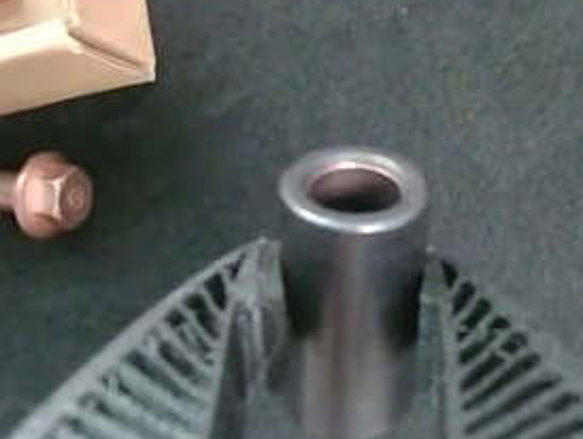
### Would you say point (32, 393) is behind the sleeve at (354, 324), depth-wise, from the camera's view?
Yes.

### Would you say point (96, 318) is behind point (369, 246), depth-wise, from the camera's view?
Yes.

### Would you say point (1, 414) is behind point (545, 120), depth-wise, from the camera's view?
Yes.

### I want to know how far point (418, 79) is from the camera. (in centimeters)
22.5 cm or so.

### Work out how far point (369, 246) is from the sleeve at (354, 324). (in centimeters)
My estimate is 1.3 cm.

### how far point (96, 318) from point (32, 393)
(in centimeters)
I'd say 2.4 cm.

